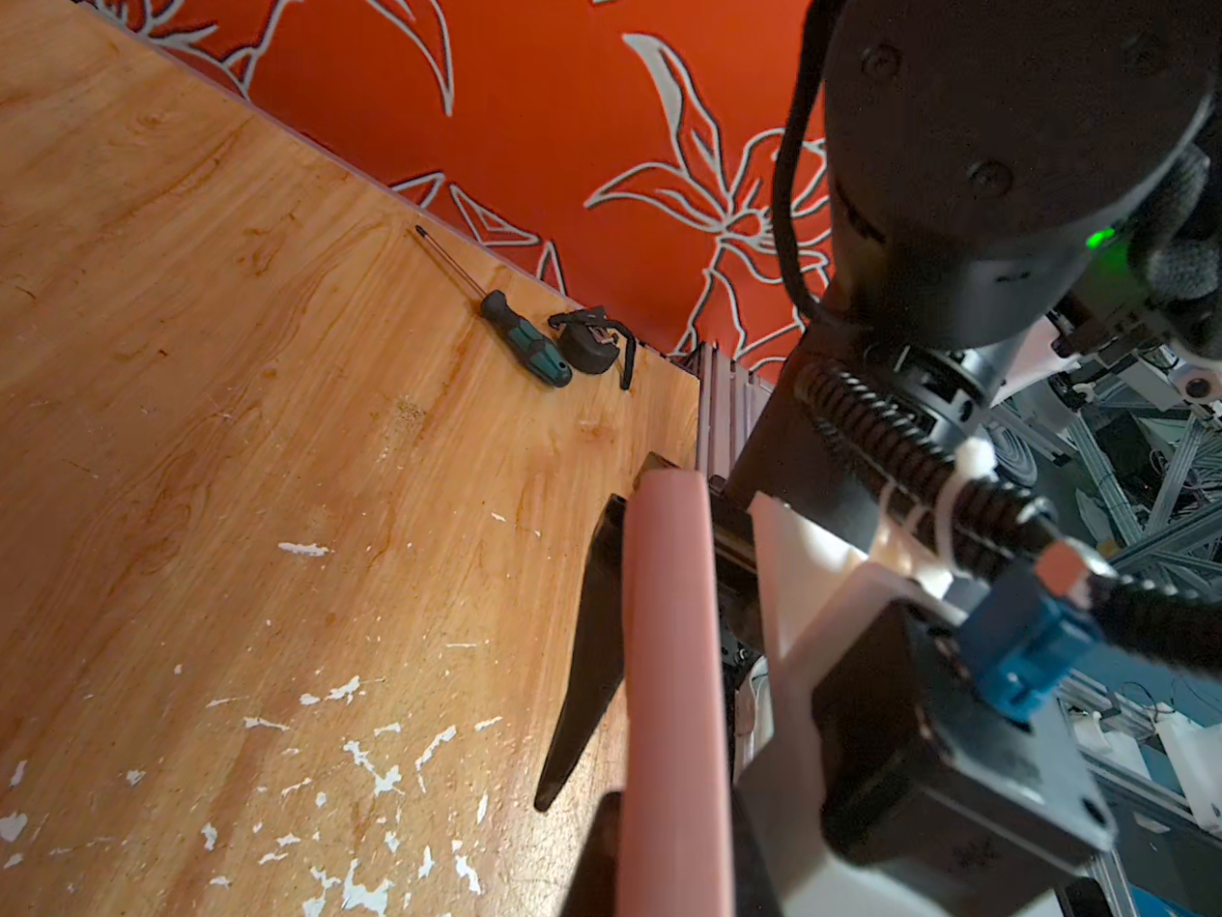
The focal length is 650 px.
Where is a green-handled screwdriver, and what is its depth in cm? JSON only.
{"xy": [526, 351], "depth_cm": 60.9}
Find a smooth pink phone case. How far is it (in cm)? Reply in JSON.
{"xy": [668, 697], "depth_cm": 7.1}
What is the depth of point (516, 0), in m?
0.60
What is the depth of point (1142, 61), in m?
0.10
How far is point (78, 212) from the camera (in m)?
0.46
